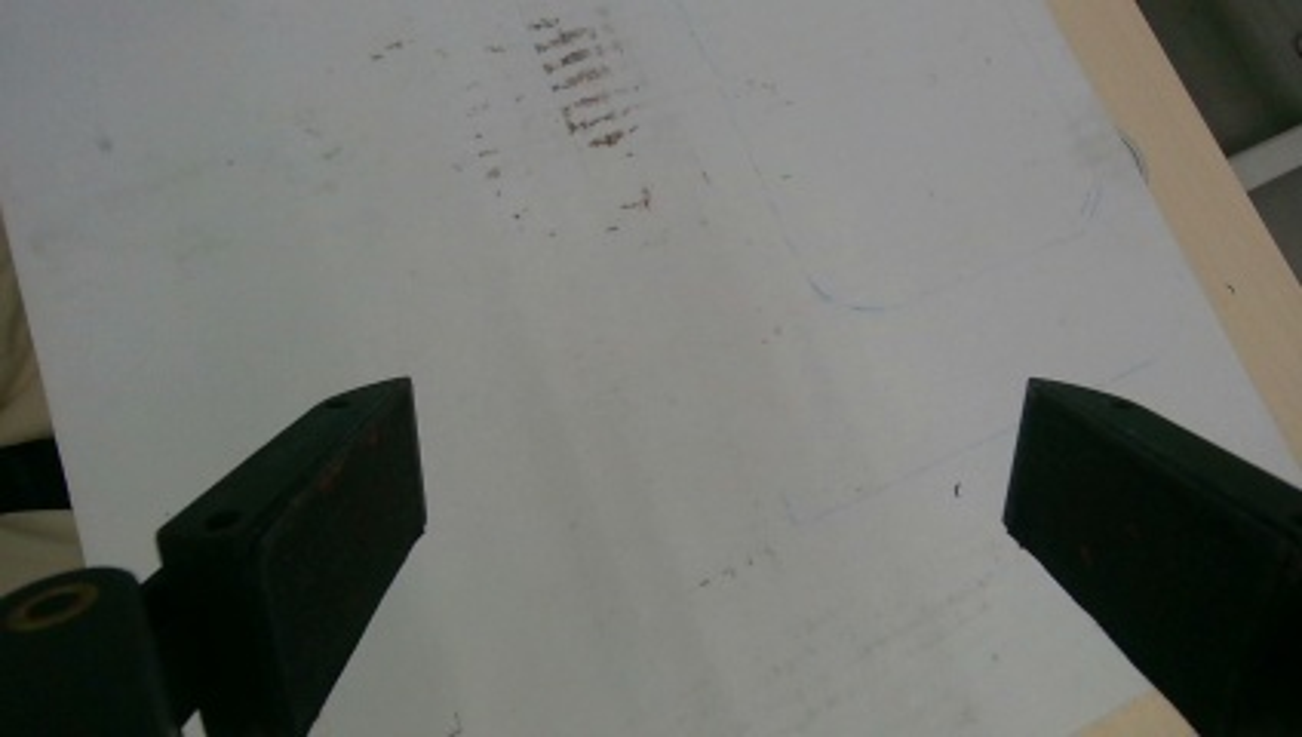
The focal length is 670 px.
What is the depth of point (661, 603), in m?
0.264
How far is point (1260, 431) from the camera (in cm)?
32.9
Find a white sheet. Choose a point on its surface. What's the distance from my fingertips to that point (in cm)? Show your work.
Where the fingertips would meet: at (702, 406), depth ≈ 11.2 cm
White sheet: at (713, 492), depth ≈ 27.7 cm
Ahead = object depth - fingertip depth = 27.7 - 11.2 = 16.5 cm
Right of the fingertips ≈ 1.8 cm
Down from the fingertips ≈ 4.5 cm
Straight-line distance = √(ahead² + right² + down²) = √(16.5² + 1.8² + 4.5²) = 17.2 cm
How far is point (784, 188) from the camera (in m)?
0.315
